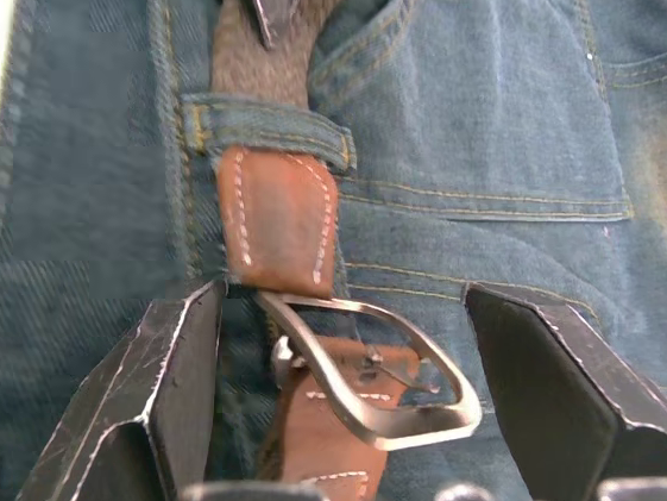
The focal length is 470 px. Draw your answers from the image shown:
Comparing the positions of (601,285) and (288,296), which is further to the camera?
(601,285)

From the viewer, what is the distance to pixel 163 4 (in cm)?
10.2

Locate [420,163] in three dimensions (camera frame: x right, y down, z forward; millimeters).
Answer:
(28, -28, 151)

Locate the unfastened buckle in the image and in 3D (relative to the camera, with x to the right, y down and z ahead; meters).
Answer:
[370, 373], at (0.007, 0.024, 0.093)

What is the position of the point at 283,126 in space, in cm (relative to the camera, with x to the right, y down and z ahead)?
(-1.2, -3.0, 11.1)

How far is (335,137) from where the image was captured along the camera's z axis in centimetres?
12.5

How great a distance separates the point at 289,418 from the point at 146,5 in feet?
0.304

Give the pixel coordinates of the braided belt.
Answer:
(256,68)

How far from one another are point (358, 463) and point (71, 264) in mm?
66

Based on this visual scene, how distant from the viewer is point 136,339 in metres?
0.067

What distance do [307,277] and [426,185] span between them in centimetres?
6.4

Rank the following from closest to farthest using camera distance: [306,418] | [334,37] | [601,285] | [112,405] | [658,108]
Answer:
[112,405], [306,418], [334,37], [601,285], [658,108]

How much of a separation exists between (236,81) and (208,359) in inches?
2.57

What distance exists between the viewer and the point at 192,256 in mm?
99

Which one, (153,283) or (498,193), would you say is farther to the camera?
(498,193)

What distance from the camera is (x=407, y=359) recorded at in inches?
4.07

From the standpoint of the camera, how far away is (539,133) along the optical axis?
0.201 m

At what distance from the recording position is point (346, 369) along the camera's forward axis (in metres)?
0.088

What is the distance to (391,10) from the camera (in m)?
0.151
